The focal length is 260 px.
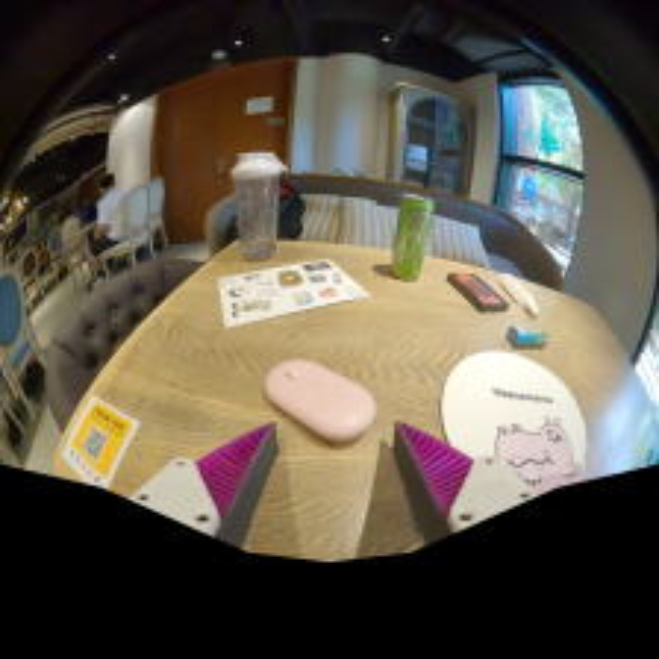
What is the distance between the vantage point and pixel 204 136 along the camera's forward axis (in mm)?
2115

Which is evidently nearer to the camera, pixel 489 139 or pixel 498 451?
pixel 498 451

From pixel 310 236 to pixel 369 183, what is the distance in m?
0.546

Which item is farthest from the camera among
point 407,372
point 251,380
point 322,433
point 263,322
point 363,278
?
point 363,278

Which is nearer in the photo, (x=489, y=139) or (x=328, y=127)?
(x=489, y=139)

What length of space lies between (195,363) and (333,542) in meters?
0.227

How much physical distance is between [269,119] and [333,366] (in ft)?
10.211

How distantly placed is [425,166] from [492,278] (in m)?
2.174

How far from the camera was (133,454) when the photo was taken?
15.6cm

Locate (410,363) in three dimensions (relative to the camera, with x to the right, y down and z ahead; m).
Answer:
(0.089, 0.038, 0.276)

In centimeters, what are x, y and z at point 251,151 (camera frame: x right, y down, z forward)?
(-89.7, -202.8, 231.9)

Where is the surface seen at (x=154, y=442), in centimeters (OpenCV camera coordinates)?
(-15.7, 10.2, 17.2)

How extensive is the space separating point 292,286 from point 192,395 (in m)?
0.235

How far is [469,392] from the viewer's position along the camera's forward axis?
0.238m

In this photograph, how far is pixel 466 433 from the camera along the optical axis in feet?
0.650

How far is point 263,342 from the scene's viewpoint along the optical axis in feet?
0.960

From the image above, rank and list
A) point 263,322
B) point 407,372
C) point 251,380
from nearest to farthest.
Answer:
point 251,380, point 407,372, point 263,322

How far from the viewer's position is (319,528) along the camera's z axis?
137 mm

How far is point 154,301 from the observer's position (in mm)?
603

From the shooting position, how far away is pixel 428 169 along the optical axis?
79.96 inches

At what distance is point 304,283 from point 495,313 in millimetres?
331

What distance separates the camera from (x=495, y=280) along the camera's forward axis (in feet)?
1.623

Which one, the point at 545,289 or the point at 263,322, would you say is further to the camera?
the point at 545,289
